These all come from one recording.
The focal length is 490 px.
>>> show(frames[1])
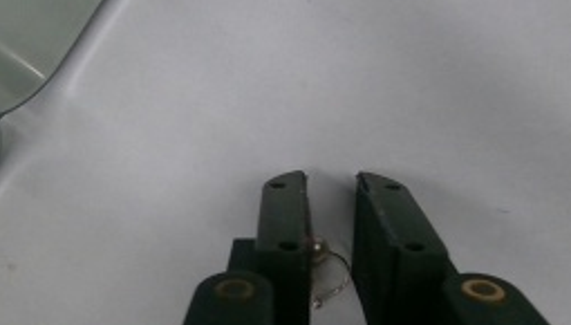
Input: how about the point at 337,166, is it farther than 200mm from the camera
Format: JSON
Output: {"result": false}
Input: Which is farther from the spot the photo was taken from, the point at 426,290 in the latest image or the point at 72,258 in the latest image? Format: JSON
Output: {"result": "point at 72,258 in the latest image"}
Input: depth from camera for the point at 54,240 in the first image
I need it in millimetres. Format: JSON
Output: {"result_mm": 110}
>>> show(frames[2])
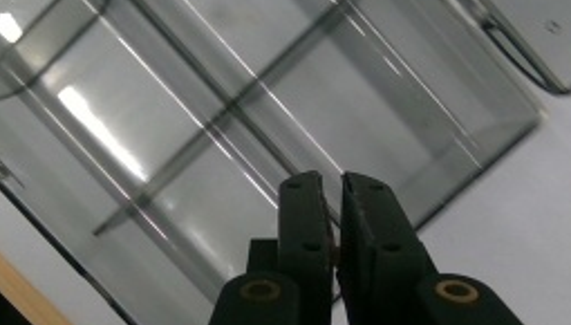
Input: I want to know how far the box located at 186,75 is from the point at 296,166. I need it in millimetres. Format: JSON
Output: {"result_mm": 50}
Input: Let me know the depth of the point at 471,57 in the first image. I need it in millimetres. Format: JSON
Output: {"result_mm": 106}
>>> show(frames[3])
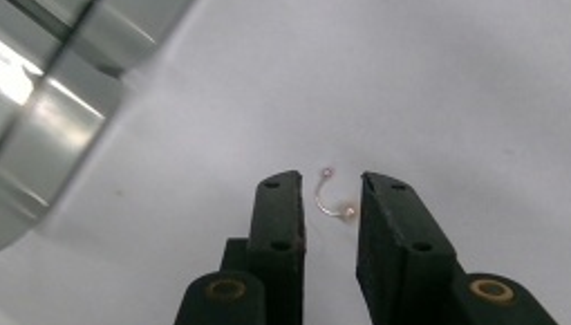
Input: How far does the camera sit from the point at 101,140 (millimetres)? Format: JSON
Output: {"result_mm": 143}
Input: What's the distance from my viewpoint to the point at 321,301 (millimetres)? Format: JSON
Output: {"result_mm": 143}
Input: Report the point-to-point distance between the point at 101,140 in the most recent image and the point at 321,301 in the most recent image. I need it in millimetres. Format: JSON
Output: {"result_mm": 80}
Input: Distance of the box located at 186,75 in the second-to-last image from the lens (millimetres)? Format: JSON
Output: {"result_mm": 173}
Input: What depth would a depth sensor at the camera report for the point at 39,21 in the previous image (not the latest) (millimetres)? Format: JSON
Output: {"result_mm": 173}
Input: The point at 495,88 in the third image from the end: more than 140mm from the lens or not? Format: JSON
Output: {"result": false}
